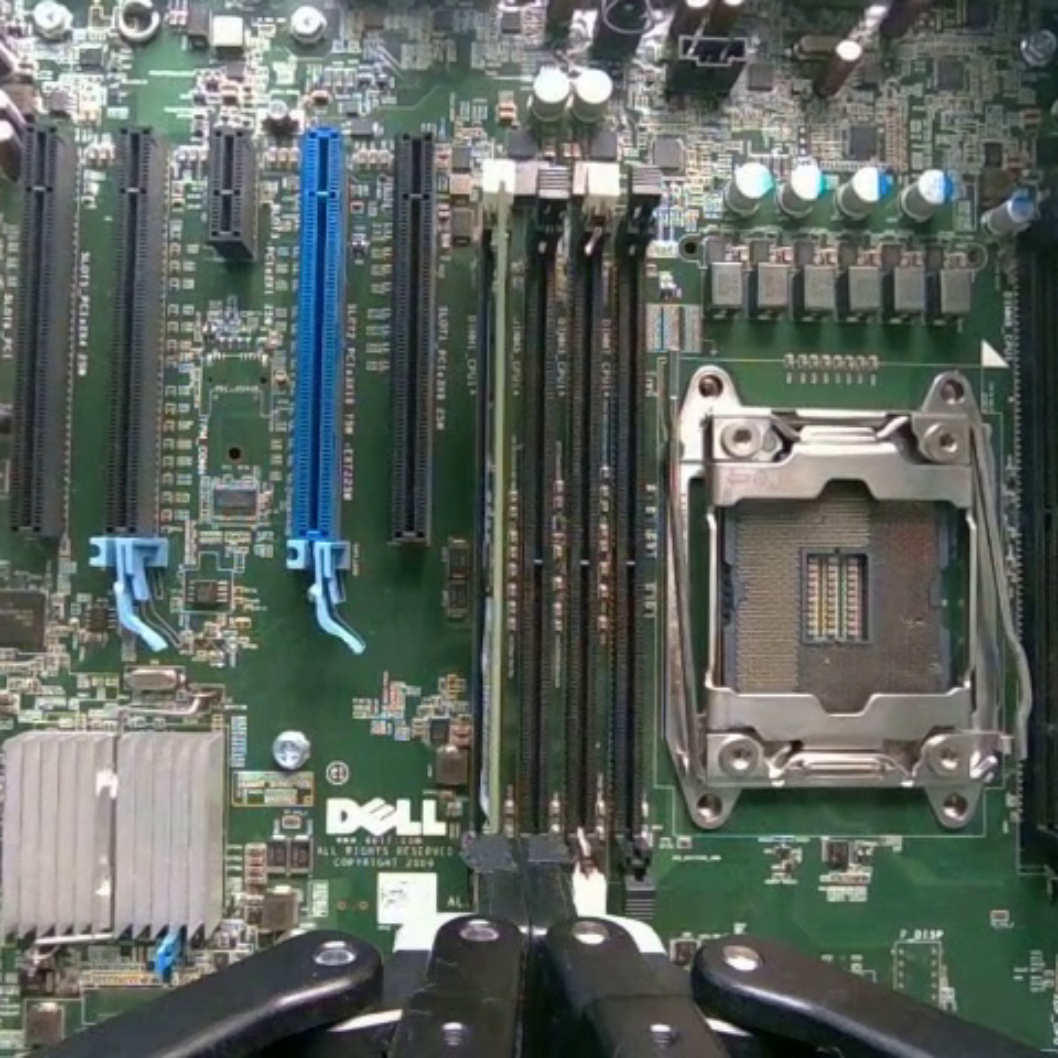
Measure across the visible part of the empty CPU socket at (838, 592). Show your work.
True size ~ 8.3 cm
Endpoints: (836, 785), (840, 412)
Apparent size = sqrt((840 - 836)**2 + (785 - 412)**2) = 373 px
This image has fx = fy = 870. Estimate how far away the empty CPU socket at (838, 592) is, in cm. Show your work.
Distance = focal length * true size / apparent size = 870 * 8.3 / 373 = 19.4 cm
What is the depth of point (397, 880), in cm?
19.2
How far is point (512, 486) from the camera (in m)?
0.194
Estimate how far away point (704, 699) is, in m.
0.192
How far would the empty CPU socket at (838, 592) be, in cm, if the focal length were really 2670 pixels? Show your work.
Distance = focal length * true size / apparent size = 2670 * 8.3 / 373 = 59.4 cm
